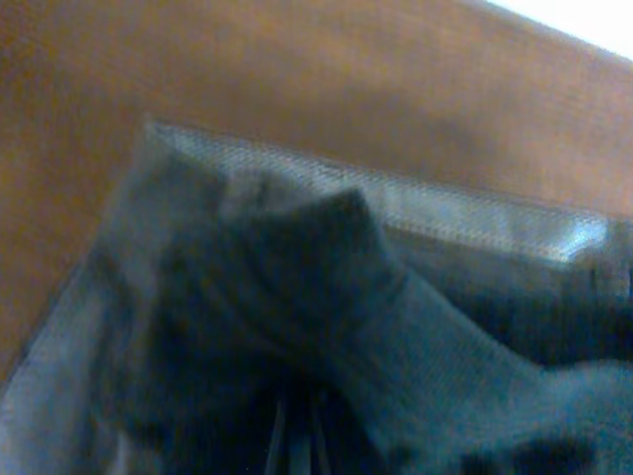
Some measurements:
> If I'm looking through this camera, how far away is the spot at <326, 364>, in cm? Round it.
12
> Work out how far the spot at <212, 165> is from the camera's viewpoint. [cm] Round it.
14
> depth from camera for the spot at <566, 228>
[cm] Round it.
17
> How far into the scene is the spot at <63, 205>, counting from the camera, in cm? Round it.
22
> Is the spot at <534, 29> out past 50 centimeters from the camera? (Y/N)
N
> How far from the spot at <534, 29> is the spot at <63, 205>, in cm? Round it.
29
